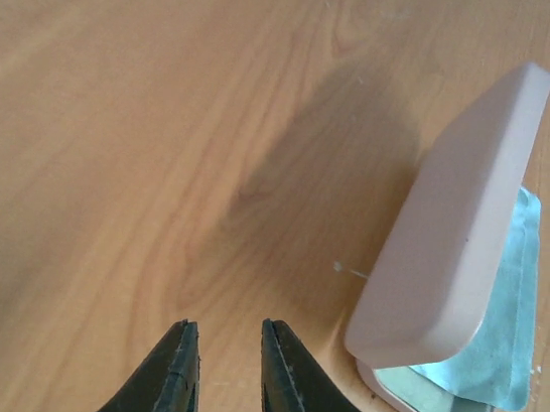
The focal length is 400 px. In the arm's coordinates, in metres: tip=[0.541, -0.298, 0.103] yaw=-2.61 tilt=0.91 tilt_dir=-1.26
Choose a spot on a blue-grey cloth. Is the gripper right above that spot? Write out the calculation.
Blue-grey cloth: pixel (488, 373)
Where the gripper would land: (176, 366)
Error right in the picture ~ 0.155 m
Error up in the picture ~ -0.003 m
Picture right, in the arm's axes = (cos(yaw), sin(yaw)) = (cos(-2.61), sin(-2.61)) = (-0.862, -0.507)
Picture up, in the arm's axes = (-sin(yaw), cos(yaw)) = (0.507, -0.862)
Move = error right * picture right + error up * picture up = 0.155 * (-0.862, -0.507) + (-0.003) * (0.507, -0.862) = (-0.135, -0.076) m
Goal = tip + move = (0.541, -0.298) + (-0.135, -0.076) = (0.406, -0.374) m
Distance to move = sqrt((-0.135)**2 + (-0.076)**2) = 0.155 m
Lined up (within 0.02 m)? 0.155 >= 0.02, so no
